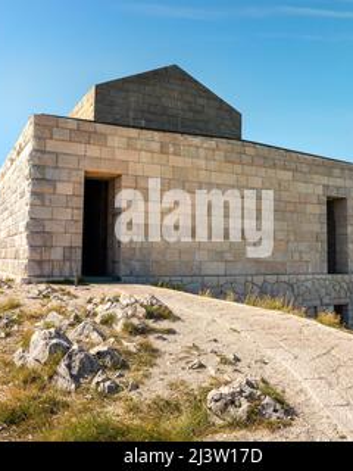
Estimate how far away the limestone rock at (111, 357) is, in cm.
441.4
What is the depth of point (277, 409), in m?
3.519
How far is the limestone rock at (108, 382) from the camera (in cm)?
391.3
